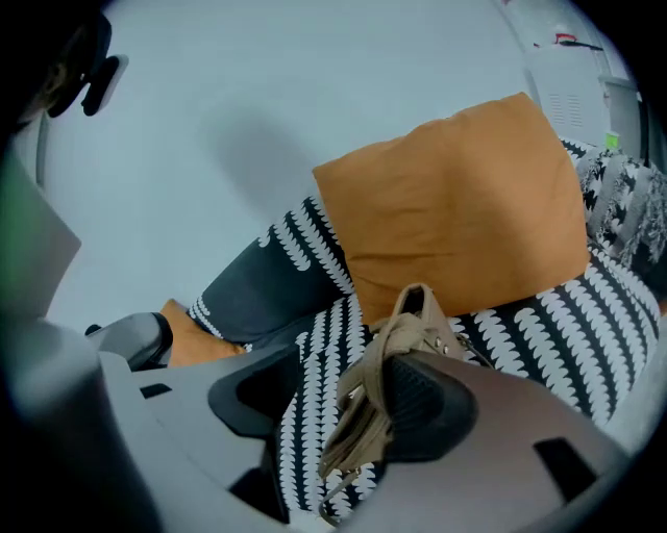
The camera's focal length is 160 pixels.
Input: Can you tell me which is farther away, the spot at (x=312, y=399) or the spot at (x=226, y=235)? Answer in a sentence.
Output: The spot at (x=226, y=235) is the more distant one.
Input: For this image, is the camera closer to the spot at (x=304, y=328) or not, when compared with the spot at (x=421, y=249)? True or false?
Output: false
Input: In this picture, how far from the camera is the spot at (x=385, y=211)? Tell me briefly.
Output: Depth: 25.9 centimetres.
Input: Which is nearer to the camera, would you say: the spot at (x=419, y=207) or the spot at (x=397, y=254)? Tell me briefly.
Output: the spot at (x=419, y=207)
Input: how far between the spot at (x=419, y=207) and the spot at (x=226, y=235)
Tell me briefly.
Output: Around 58.1 centimetres.
